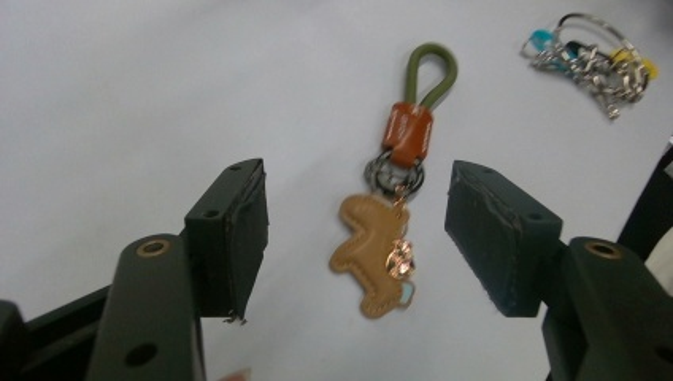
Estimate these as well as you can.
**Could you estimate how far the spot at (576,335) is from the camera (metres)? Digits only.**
0.066

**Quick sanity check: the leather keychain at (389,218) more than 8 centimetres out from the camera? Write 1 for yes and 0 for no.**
1

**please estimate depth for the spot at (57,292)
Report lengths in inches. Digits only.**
5.1

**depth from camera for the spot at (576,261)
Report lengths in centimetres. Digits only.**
6.7

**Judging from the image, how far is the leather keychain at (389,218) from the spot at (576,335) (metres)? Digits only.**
0.106

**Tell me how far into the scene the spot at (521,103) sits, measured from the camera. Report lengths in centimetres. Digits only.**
24.1

